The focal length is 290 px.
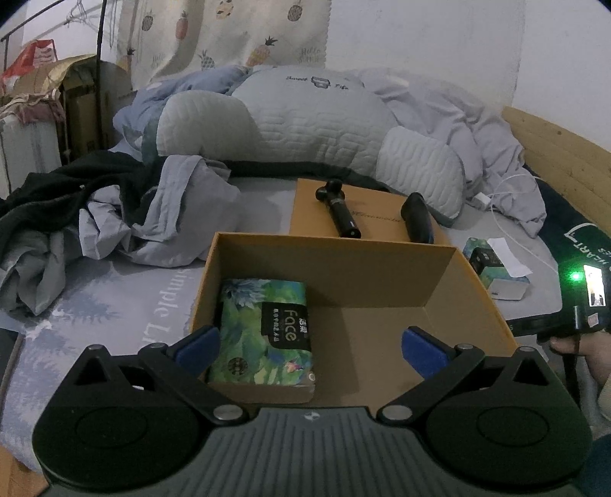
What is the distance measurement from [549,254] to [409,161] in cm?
50.1

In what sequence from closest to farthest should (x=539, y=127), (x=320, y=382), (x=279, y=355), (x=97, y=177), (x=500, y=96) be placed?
1. (x=279, y=355)
2. (x=320, y=382)
3. (x=97, y=177)
4. (x=539, y=127)
5. (x=500, y=96)

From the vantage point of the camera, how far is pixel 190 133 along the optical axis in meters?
0.434

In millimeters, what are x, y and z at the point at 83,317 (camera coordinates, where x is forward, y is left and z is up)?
(280, 305, -72)

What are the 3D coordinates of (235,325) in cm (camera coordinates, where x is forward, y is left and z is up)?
(25.8, 7.4, -5.9)

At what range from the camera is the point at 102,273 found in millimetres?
347

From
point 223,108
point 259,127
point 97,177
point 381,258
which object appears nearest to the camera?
point 381,258

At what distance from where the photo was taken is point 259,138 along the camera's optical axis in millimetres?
564

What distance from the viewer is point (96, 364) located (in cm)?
6.8

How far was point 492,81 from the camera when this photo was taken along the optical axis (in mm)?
1016

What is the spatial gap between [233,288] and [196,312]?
0.099 metres

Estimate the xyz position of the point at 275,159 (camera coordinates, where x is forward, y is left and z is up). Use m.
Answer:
(0.606, 0.087, 0.230)

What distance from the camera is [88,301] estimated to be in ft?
0.987

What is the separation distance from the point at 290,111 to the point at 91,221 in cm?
45.0

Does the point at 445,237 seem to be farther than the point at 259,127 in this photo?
No

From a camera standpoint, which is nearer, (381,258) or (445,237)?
(381,258)

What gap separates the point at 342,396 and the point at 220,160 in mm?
494

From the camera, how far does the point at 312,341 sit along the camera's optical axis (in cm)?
31.5

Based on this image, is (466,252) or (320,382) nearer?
(320,382)

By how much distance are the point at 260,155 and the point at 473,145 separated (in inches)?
26.31

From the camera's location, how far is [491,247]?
467 millimetres

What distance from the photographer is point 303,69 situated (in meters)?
0.634

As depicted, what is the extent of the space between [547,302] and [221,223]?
2.036 feet
